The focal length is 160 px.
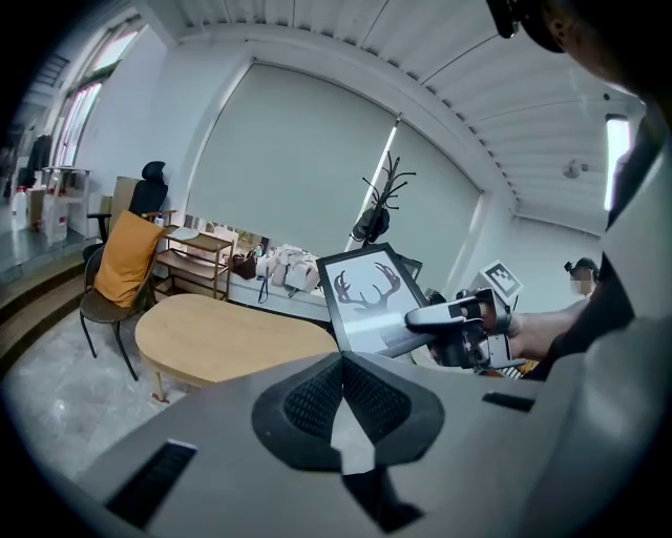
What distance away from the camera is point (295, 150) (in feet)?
4.124

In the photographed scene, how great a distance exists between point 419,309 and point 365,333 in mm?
83

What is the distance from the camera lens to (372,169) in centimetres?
146.0

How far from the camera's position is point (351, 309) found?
236 mm

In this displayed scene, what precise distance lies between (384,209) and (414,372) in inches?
47.44

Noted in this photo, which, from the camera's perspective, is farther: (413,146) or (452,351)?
(413,146)

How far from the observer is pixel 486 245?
190.3 centimetres

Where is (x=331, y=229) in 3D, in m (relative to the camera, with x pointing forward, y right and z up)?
(1.567, -0.083, 0.417)

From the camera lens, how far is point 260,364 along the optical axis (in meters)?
0.557

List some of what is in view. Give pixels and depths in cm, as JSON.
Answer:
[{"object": "table", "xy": [211, 337], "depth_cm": 55.4}]

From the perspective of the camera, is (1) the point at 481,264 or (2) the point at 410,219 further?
(1) the point at 481,264

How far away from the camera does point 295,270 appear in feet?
4.694

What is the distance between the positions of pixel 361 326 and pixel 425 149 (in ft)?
7.209

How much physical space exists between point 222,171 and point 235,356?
1590 mm

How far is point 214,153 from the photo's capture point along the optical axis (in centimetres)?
107.3

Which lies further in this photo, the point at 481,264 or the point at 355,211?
the point at 481,264

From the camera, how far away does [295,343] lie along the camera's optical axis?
75.4 centimetres

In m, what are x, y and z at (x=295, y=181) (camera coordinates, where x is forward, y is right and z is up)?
(1.351, -0.414, 0.846)
